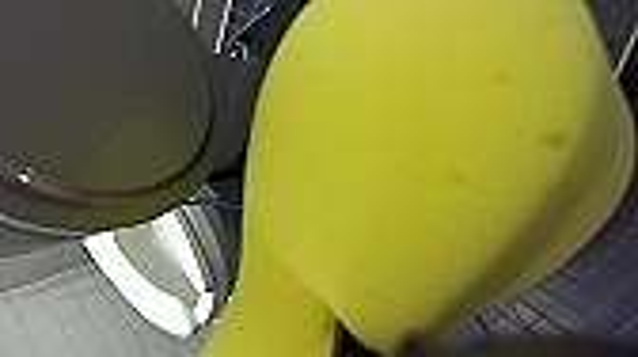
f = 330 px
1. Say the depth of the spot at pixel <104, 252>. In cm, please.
About 81 cm
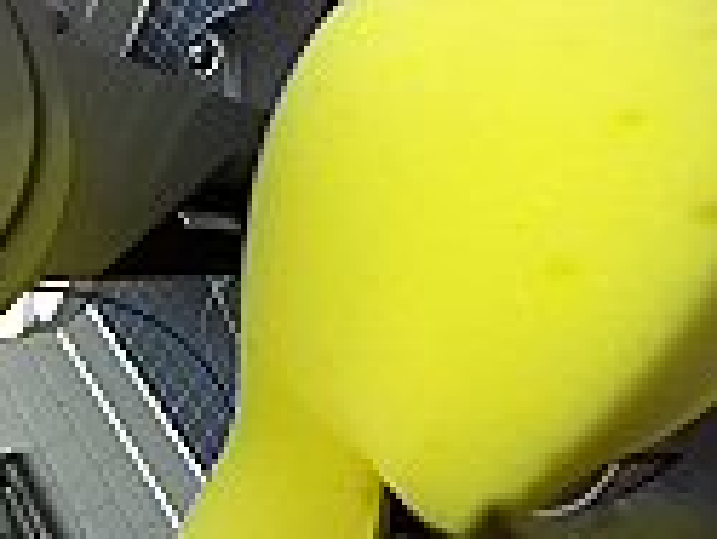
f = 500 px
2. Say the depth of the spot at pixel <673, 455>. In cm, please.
About 42 cm
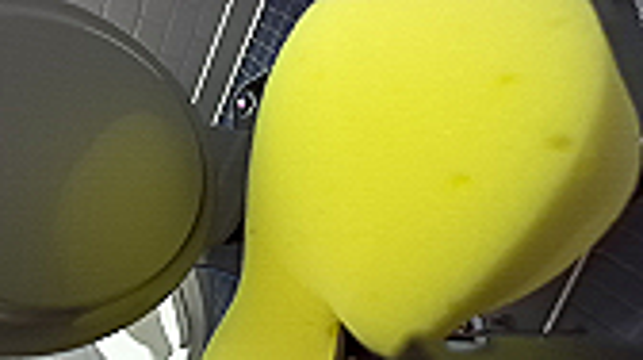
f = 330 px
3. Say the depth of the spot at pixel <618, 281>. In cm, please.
About 39 cm
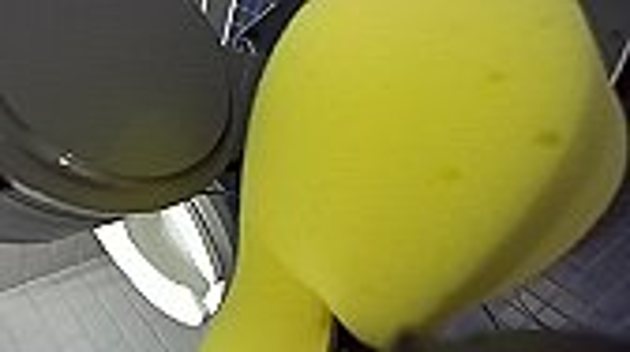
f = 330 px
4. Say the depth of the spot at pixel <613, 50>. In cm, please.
About 37 cm
